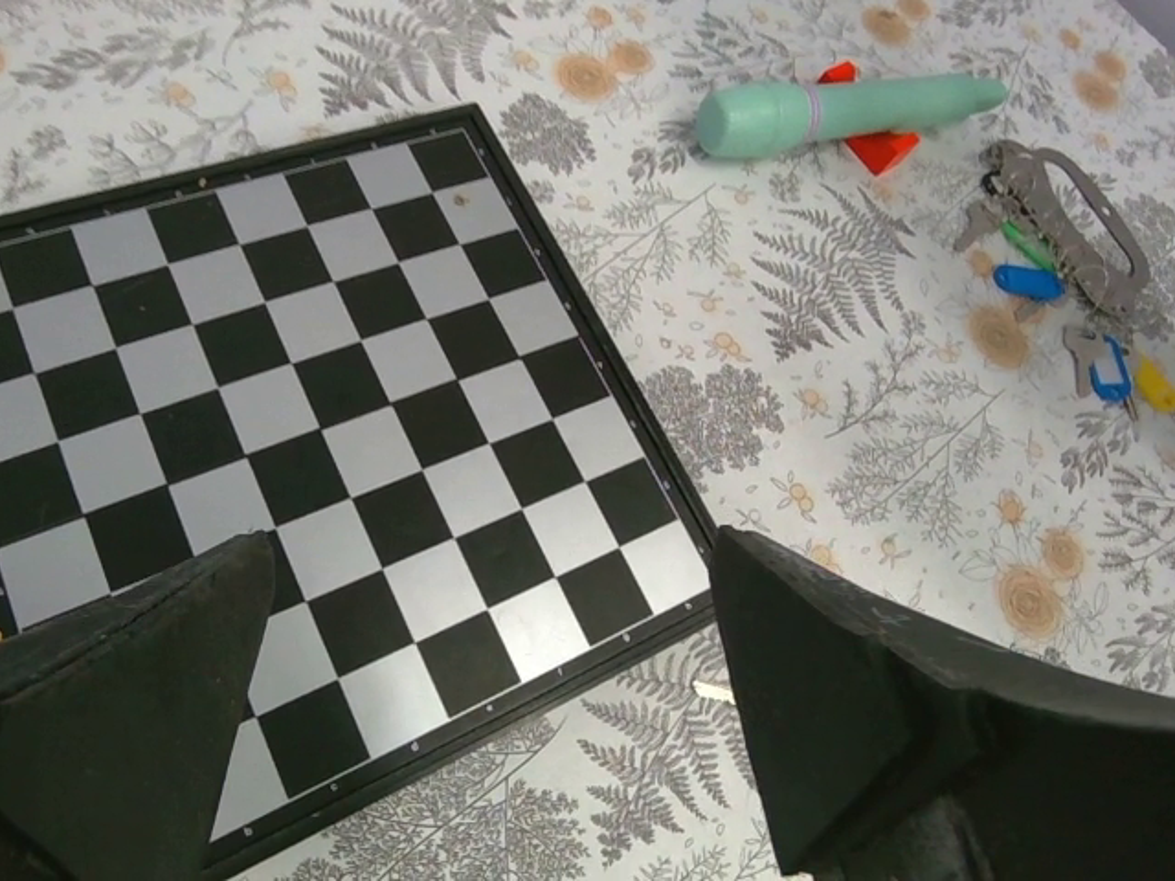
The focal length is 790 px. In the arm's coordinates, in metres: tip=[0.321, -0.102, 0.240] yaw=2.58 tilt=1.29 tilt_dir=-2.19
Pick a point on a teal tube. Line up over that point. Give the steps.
Teal tube: pixel (757, 118)
Going straight down, the gripper lands at: (403, 682)
Error right in the image ≈ 0.197 m
Error up in the image ≈ 0.332 m
Image right, in the arm's axes = (cos(yaw), sin(yaw)) = (cos(2.58), sin(2.58)) = (-0.846, 0.533)
Image up, in the arm's axes = (-sin(yaw), cos(yaw)) = (-0.533, -0.846)
Move = error right × image right + error up × image up = 0.197 × (-0.846, 0.533) + 0.332 × (-0.533, -0.846) = (-0.344, -0.176) m
New position = tip + move = (0.321, -0.102) + (-0.344, -0.176) = (-0.023, -0.278) m
Length of the move = √((-0.344)² + (-0.176)²) = 0.386 m
Lined up before the move (within 0.02 m)? 0.386 ≥ 0.02, so no
